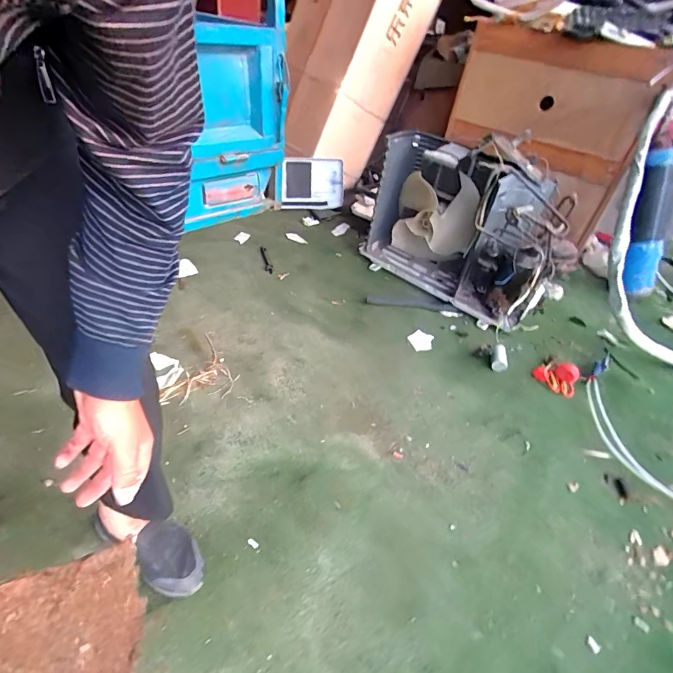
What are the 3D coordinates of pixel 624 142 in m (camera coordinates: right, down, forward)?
(1.312, -0.884, 1.775)

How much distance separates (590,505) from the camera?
3.599 feet

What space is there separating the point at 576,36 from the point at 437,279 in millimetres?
1181

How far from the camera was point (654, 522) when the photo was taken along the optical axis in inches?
41.92

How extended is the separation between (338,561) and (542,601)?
1.522ft

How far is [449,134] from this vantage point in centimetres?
222.9

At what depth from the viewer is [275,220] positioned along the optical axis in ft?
7.225

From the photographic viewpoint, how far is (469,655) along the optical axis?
76.8cm

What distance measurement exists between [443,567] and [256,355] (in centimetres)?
82.9

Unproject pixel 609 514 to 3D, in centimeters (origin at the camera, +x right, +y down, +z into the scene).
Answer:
(75.6, 49.2, 107.9)

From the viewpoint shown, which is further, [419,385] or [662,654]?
[419,385]

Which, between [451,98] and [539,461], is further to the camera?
[451,98]

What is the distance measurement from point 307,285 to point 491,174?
33.15 inches

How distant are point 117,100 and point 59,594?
450mm

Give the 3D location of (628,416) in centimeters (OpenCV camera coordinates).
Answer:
(98.2, 26.9, 131.0)

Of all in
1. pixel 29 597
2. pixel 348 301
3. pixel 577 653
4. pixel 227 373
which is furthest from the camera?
pixel 348 301

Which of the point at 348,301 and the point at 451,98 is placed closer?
the point at 348,301

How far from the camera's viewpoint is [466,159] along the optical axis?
5.185 ft

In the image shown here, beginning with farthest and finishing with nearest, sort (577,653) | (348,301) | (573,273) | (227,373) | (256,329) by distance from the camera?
(573,273), (348,301), (256,329), (227,373), (577,653)

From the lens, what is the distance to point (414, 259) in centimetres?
188.3

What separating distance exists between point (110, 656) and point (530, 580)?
862 millimetres

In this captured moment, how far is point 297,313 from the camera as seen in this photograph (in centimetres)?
155.7

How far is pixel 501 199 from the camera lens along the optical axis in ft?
4.717
